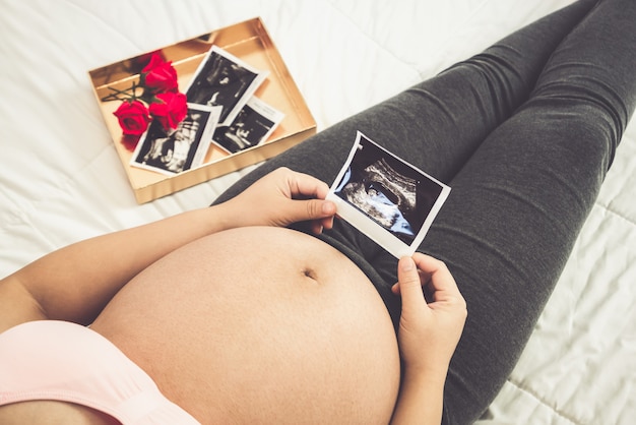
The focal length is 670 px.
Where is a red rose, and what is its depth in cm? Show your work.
Pixel: (160, 75)
Opposite edges: (148, 62), (173, 90)
Apparent span = √((173 − 148)² + (90 − 62)²) = 38 px
Real span ≈ 5.0 cm
Distance = focal length × real span / apparent span = 670 × 5.0 / 38 = 88.2 cm
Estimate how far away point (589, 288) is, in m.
0.771
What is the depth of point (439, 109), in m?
0.802
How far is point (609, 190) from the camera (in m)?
0.832
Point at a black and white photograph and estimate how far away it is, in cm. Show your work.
Pixel: (387, 197)
Opposite edges: (346, 161), (426, 232)
Apparent span = √((426 − 346)² + (232 − 161)²) = 107 px
Real span ≈ 10.3 cm
Distance = focal length × real span / apparent span = 670 × 10.3 / 107 = 64.5 cm
